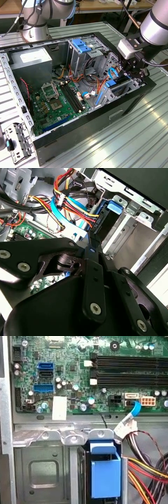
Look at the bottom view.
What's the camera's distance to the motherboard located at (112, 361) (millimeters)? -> 300 mm
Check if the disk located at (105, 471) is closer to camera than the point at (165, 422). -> yep
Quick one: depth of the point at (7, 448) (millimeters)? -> 148 mm
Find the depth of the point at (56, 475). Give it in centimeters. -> 31.6 cm
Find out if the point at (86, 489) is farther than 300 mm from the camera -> nope
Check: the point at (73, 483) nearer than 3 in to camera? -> nope
